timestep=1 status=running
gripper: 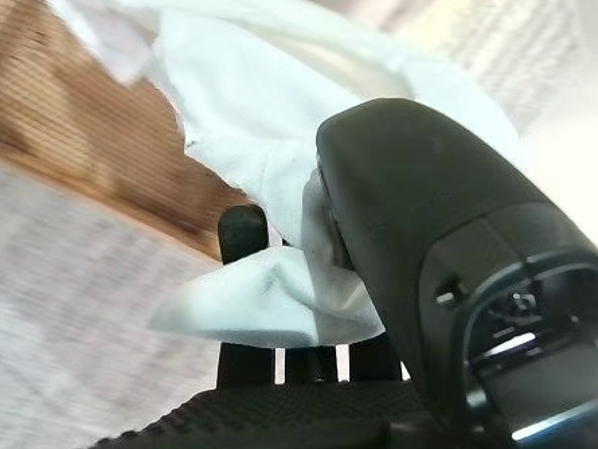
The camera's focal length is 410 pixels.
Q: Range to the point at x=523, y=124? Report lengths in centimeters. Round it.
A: 144 centimeters.
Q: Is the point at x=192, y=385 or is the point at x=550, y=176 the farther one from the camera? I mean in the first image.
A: The point at x=550, y=176.
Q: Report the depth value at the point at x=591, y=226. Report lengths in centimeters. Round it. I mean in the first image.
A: 198 centimeters.
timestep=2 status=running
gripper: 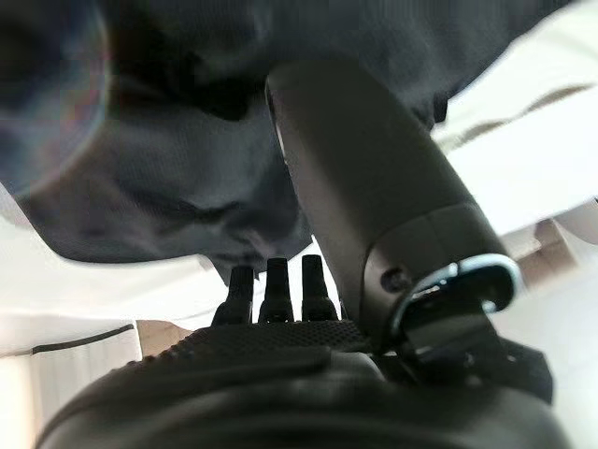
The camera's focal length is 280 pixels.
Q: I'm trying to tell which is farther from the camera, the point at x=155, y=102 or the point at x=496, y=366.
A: The point at x=155, y=102.
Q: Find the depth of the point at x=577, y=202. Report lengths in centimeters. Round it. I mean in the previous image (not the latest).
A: 183 centimeters.
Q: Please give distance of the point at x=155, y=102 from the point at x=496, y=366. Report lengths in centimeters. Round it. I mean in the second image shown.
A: 15 centimeters.
